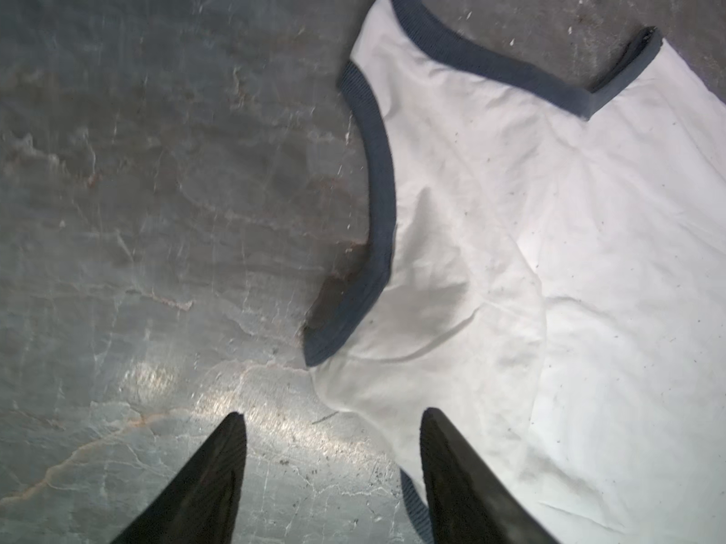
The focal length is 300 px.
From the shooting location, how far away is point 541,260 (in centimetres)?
24.3

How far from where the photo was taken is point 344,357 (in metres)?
0.194

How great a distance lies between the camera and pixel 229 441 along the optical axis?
0.077 meters

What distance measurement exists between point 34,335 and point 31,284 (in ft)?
0.084

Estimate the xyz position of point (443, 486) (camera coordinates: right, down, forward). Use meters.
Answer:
(0.019, 0.048, 0.077)

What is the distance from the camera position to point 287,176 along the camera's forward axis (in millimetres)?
182

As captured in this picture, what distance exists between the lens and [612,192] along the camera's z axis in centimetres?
26.3

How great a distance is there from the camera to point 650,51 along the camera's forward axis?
0.867 ft

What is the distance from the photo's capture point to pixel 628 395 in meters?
0.282

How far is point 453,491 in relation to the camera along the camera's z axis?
0.072 metres

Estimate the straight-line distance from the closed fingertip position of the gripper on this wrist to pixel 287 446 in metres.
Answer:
0.117

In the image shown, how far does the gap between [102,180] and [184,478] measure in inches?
6.26

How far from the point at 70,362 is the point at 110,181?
0.310 ft

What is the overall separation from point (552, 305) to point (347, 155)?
188mm

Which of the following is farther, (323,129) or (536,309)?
(536,309)

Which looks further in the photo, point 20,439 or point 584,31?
point 584,31

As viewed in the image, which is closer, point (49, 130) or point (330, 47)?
point (49, 130)

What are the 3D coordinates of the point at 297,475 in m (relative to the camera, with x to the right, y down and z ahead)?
(-0.043, 0.122, 0.195)

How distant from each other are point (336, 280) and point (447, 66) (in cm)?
15.7

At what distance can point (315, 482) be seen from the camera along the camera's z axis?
0.654 feet

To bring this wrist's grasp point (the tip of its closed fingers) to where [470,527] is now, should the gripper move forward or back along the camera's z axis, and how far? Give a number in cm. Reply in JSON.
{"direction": "back", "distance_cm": 3.2}

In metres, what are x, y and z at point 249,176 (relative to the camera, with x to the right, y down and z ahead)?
(-0.068, -0.054, 0.175)

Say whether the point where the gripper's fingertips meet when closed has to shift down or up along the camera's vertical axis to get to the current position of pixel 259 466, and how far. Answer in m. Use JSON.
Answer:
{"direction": "down", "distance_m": 0.065}

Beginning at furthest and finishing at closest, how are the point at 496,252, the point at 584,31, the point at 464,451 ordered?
the point at 584,31 > the point at 496,252 > the point at 464,451

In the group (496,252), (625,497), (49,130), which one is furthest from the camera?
(625,497)

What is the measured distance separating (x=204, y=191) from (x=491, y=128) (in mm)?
198

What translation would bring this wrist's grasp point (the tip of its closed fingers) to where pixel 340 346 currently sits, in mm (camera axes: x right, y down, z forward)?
(-5, -6, 88)
